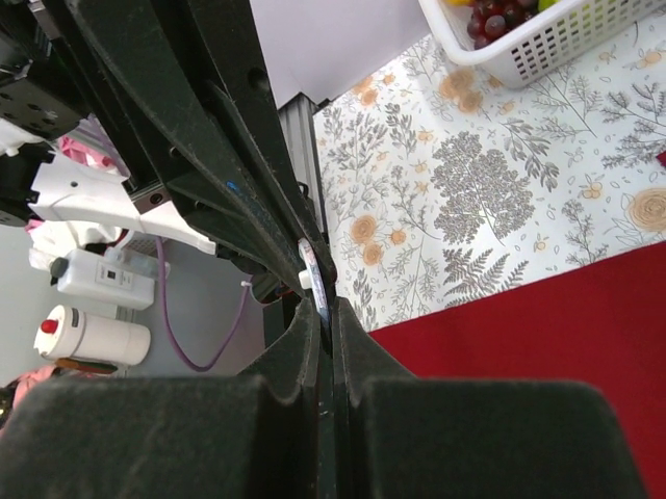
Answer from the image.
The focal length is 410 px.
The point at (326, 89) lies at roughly 29 inches from the camera.
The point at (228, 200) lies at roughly 6 inches from the camera.
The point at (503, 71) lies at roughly 16 inches from the camera.
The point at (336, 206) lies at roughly 23 inches from the camera.
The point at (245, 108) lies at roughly 6 inches from the camera.
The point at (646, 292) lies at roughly 13 inches from the camera.
